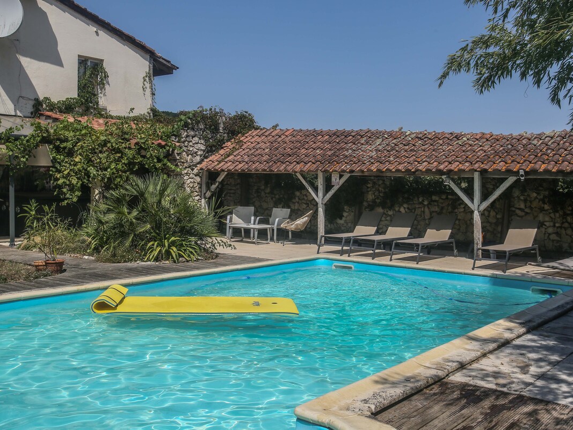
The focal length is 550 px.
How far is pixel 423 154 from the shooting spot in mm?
13180

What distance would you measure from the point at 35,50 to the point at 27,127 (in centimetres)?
440

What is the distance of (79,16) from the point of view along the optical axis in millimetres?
18323

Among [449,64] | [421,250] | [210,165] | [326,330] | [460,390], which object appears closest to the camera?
[460,390]

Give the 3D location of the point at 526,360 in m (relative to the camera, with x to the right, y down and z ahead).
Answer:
(2.13, 1.29, 4.86)

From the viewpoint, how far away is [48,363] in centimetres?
595

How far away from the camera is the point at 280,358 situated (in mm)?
6201

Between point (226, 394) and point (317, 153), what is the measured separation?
1050 centimetres

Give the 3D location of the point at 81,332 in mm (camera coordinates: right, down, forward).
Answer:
(-2606, 1498, 7050)

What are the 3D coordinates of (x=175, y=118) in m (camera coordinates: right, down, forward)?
(-3.54, -3.07, 17.63)

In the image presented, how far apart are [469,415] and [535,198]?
11.4 meters

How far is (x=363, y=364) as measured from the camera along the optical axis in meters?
5.97

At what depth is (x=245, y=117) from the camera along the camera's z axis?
18.4 m

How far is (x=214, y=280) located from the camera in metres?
10.2

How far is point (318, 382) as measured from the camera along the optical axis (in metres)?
5.46

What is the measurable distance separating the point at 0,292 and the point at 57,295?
2.42ft

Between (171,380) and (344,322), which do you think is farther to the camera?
(344,322)

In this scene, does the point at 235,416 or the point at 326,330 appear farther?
the point at 326,330

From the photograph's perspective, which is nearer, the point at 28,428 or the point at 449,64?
the point at 28,428

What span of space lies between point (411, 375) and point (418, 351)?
220cm

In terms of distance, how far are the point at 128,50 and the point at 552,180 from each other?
14627 millimetres

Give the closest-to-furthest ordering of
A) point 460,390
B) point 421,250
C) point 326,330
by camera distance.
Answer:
point 460,390 → point 326,330 → point 421,250

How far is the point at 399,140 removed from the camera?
14692 mm
